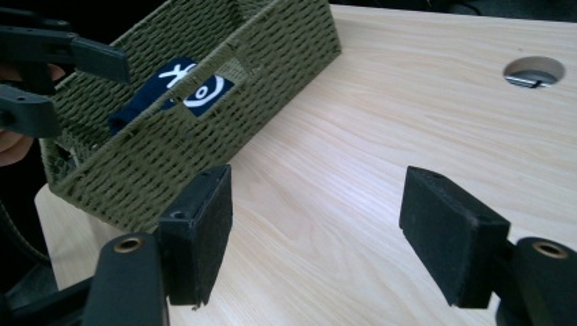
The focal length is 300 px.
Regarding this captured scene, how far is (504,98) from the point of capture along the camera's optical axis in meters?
0.297

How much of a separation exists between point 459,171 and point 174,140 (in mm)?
291

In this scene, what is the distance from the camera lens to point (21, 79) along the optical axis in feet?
0.744

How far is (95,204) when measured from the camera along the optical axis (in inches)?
11.91

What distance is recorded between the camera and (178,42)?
53.0 cm

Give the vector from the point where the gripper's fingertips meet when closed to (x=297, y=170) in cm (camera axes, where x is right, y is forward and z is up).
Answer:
(0.2, 22.7, -0.2)

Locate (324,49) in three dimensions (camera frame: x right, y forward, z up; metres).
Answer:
(0.051, 0.415, 0.160)

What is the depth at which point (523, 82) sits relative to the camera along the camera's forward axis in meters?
0.305

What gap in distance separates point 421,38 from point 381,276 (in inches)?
12.48

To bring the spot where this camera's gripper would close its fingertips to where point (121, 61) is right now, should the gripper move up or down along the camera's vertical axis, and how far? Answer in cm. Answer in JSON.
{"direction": "up", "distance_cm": 7.9}

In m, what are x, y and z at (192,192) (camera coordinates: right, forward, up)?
(-0.026, 0.082, -0.008)

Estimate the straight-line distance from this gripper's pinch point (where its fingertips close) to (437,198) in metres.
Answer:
0.046

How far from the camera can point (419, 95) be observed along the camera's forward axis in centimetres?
33.8

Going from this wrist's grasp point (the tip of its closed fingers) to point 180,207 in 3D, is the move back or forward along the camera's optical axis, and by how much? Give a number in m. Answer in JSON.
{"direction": "back", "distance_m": 0.039}

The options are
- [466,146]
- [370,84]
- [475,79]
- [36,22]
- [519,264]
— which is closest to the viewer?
[519,264]

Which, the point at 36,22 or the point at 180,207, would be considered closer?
the point at 180,207

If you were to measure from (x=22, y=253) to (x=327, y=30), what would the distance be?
132.7 cm

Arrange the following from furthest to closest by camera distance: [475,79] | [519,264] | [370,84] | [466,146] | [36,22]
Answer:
1. [370,84]
2. [475,79]
3. [466,146]
4. [36,22]
5. [519,264]

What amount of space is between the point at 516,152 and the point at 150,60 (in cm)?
53.5

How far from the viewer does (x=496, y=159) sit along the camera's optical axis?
0.264m

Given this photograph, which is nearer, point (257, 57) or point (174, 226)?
point (174, 226)

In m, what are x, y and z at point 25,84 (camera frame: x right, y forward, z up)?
(-0.205, 0.229, 0.061)

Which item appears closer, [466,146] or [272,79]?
[466,146]

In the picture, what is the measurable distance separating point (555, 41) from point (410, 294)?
0.314 meters

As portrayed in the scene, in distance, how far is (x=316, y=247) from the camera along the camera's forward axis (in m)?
0.277

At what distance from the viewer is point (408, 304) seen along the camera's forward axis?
22.4cm

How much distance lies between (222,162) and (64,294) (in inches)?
12.66
